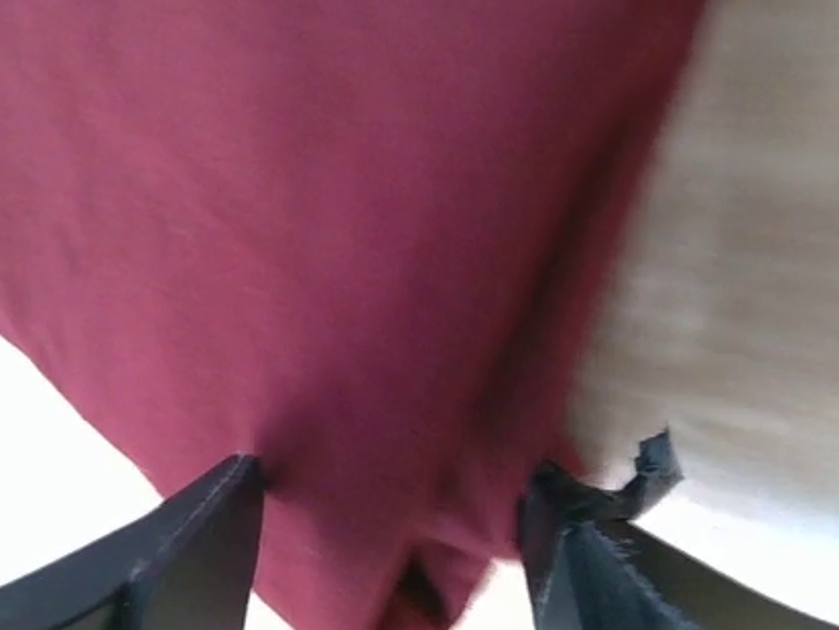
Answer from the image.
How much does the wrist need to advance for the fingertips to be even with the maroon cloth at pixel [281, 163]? 0.040 meters or so.
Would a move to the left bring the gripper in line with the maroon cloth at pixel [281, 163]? yes
